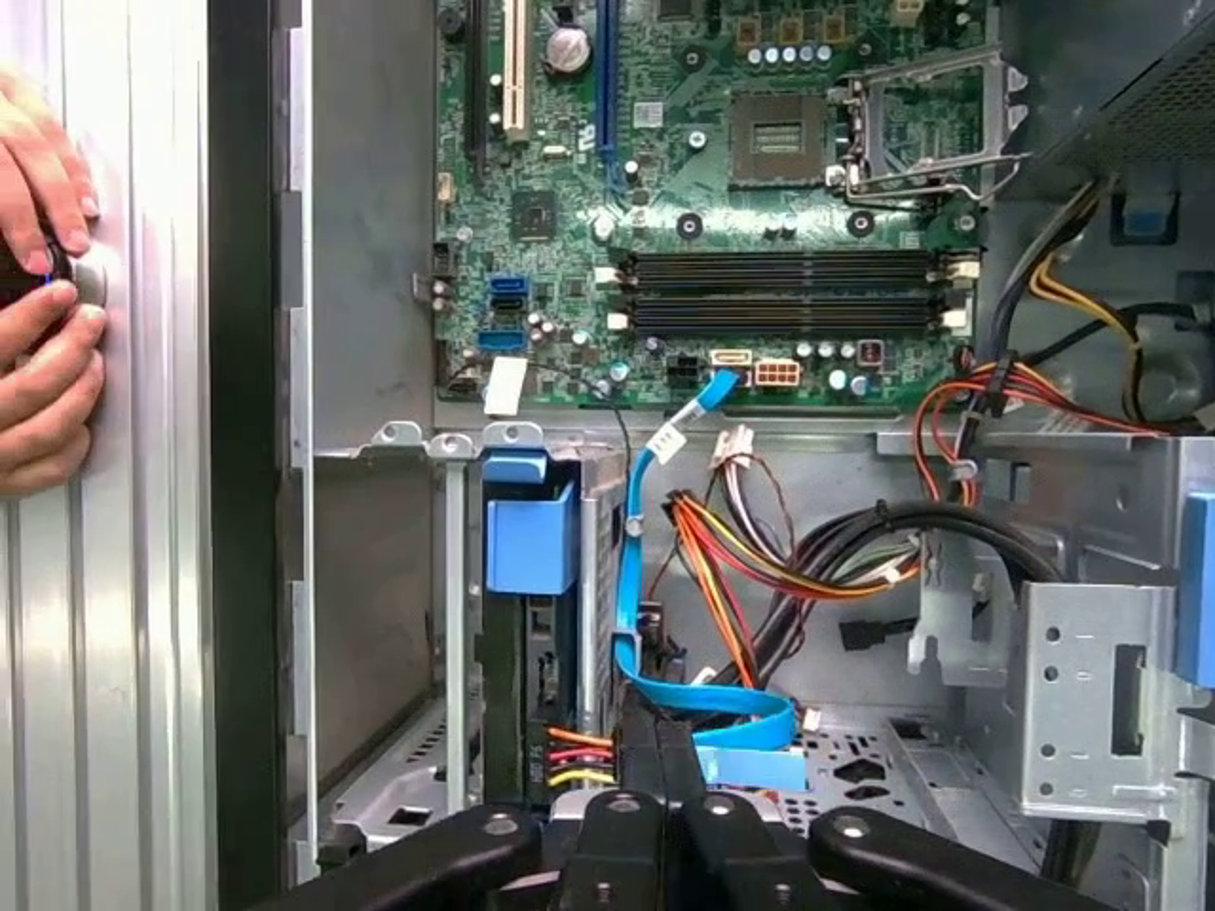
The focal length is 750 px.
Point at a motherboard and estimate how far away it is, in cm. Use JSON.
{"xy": [690, 188], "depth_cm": 34.0}
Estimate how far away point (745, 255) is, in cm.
33.1
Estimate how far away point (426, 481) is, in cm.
36.3
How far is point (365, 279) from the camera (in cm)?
29.2
